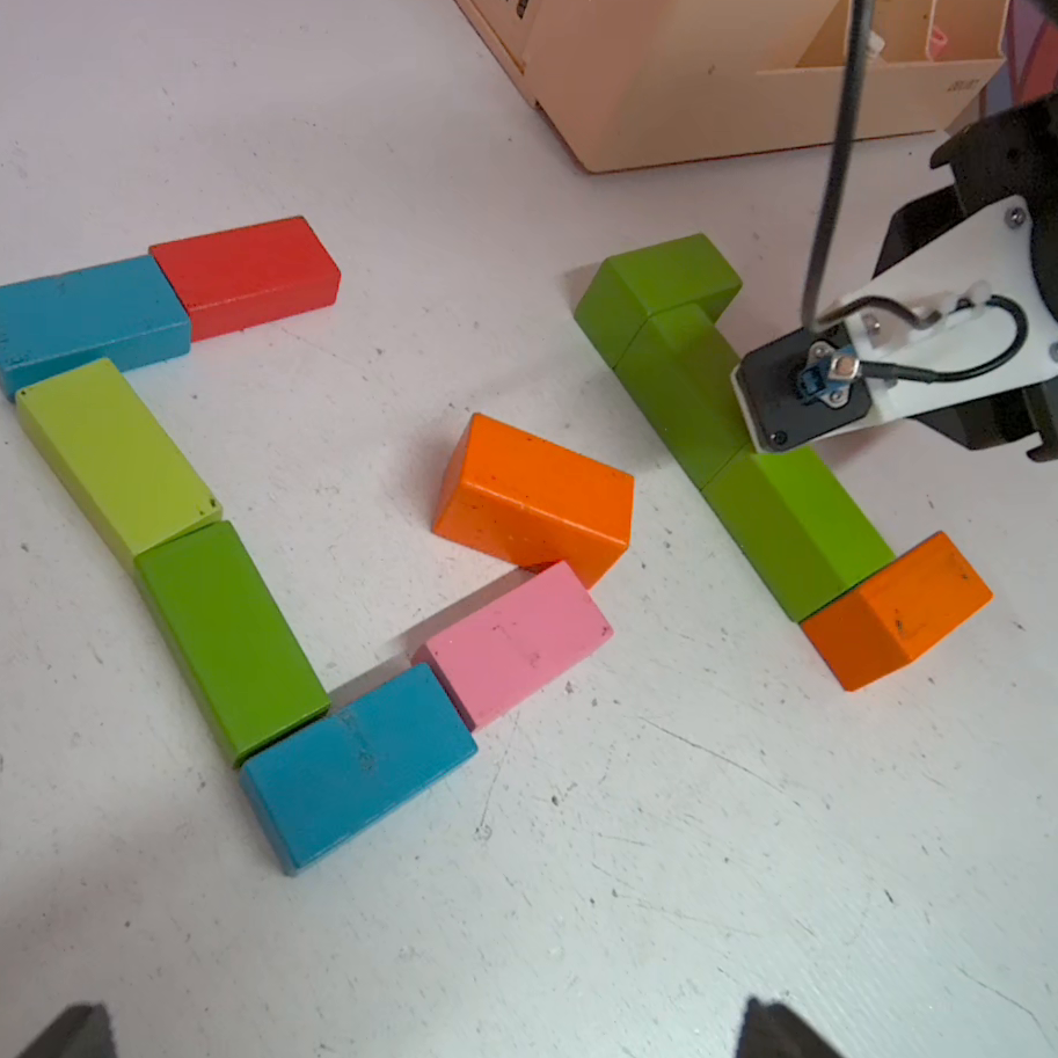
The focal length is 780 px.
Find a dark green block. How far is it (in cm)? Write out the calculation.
Location: (233, 639)
Opposite edges: (178, 536), (282, 736)
Size in the image = √((282 - 178)² + (736 - 536)²) = 225 px
Actual size ≈ 6.1 cm
Distance from the camera = focal length × actual size / size in the image = 780 × 6.1 / 225 = 21.1 cm
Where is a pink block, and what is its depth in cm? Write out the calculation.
Location: (515, 644)
Opposite edges: (490, 603), (546, 685)
Size in the image = √((546 - 490)² + (685 - 603)²) = 99 px
Actual size ≈ 2.9 cm
Distance from the camera = focal length × actual size / size in the image = 780 × 2.9 / 99 = 22.8 cm
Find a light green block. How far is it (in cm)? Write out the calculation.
Location: (115, 457)
Opposite edges: (56, 377), (173, 538)
Size in the image = √((173 - 56)² + (538 - 377)²) = 199 px
Actual size ≈ 5.9 cm
Distance from the camera = focal length × actual size / size in the image = 780 × 5.9 / 199 = 23.1 cm
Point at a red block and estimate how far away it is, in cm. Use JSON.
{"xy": [248, 269], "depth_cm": 26.9}
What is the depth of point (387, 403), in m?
0.28
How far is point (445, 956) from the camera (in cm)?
20.8
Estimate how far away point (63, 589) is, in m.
0.22
